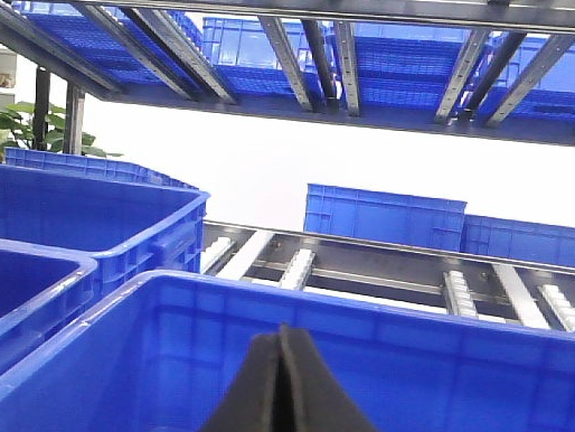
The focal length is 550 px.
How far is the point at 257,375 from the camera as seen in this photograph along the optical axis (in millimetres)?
93

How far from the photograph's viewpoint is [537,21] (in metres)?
1.086

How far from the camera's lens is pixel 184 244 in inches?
27.87

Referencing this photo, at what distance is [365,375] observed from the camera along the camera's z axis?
478 millimetres

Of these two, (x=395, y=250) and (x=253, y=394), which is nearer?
(x=253, y=394)

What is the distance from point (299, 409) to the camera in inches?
3.25

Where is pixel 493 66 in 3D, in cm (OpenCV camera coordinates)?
(54.5, -39.5, 149.2)

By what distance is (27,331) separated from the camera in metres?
0.416

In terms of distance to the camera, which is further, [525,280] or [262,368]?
[525,280]

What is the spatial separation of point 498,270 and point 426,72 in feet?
2.472

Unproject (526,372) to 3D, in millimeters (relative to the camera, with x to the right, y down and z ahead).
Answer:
(192, 126, 452)

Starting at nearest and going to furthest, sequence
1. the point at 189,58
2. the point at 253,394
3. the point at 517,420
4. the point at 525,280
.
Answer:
the point at 253,394, the point at 517,420, the point at 525,280, the point at 189,58

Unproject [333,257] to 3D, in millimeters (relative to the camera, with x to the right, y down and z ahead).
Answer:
(97, 88, 1159)

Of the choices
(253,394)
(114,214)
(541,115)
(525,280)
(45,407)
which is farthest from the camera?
(541,115)

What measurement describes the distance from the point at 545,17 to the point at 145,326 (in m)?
0.981

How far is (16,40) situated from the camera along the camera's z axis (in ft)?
5.459

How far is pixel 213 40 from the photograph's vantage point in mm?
1732

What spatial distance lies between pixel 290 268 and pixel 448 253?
0.335m

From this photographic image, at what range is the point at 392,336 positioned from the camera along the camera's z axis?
465 mm

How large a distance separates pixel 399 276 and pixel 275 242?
0.873 ft

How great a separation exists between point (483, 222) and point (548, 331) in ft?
4.372

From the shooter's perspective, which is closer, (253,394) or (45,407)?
(253,394)
